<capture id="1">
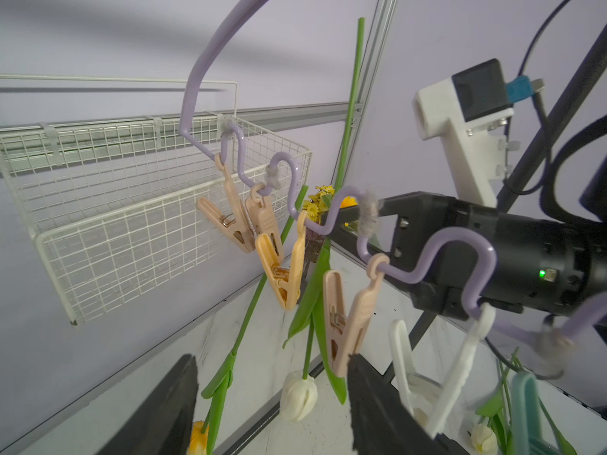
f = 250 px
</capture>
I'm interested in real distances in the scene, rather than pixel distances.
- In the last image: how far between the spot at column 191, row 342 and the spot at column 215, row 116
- approx. 40.3 centimetres
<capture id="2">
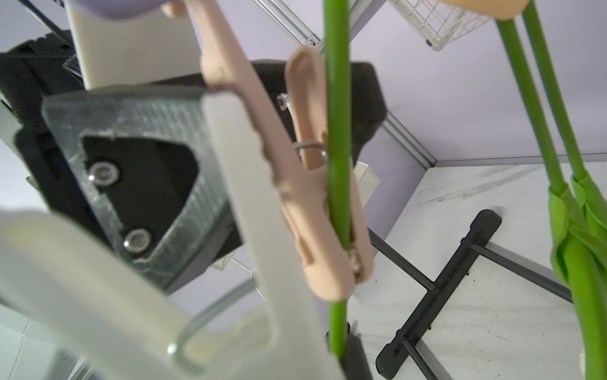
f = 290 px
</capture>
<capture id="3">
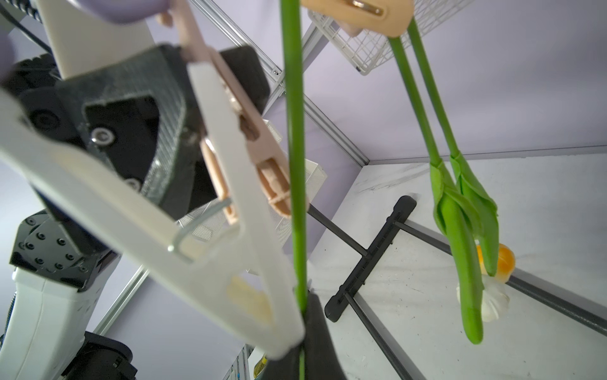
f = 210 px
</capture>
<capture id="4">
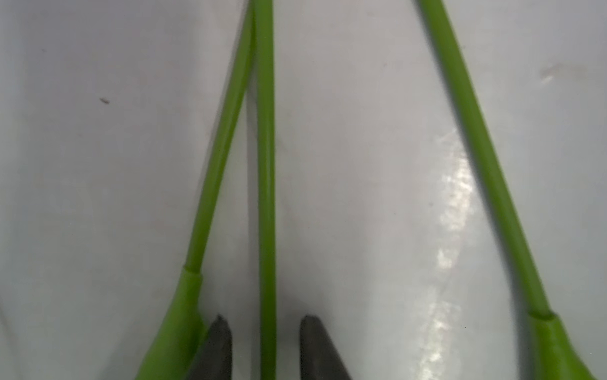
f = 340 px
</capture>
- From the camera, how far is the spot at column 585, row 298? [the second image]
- approx. 10.5 centimetres
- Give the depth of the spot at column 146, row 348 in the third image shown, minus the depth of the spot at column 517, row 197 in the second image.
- 17.6 centimetres
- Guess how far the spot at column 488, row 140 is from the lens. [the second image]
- approx. 53.5 centimetres
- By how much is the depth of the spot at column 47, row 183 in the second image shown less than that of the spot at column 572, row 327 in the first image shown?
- 4.1 centimetres
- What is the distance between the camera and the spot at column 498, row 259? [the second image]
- approx. 39.6 centimetres
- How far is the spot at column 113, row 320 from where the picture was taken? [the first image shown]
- approx. 38.0 centimetres
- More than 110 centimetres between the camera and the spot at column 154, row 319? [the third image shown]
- no
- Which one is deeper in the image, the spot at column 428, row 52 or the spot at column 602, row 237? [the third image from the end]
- the spot at column 428, row 52
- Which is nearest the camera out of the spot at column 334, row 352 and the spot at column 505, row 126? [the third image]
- the spot at column 334, row 352
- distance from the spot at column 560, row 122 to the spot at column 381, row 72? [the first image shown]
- approx. 48.6 centimetres
